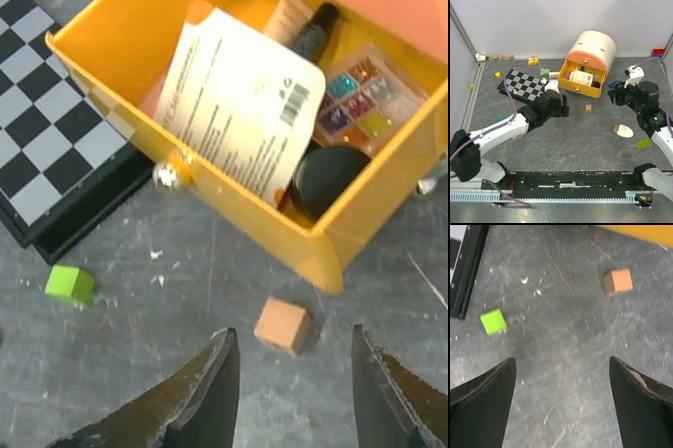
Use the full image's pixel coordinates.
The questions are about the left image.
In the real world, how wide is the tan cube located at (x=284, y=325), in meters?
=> about 0.037 meters
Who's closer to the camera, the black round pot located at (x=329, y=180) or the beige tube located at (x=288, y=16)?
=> the black round pot
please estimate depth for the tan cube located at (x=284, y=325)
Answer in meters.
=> about 0.380 meters
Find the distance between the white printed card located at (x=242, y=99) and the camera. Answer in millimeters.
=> about 313 millimeters
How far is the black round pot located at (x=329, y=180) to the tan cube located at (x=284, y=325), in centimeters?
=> about 13.0 centimeters
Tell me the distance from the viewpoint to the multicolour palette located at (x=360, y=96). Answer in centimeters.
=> about 34.2 centimeters
